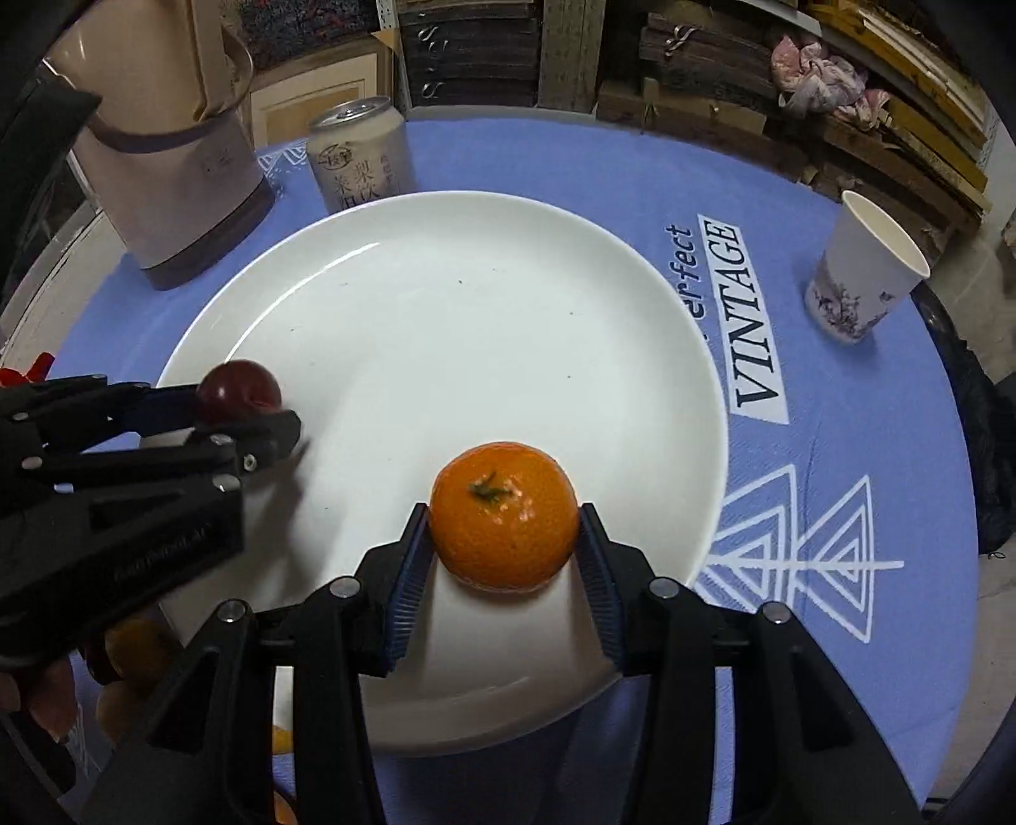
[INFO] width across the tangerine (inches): 1.6
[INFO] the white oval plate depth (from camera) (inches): 7.2
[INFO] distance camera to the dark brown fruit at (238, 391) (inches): 5.0
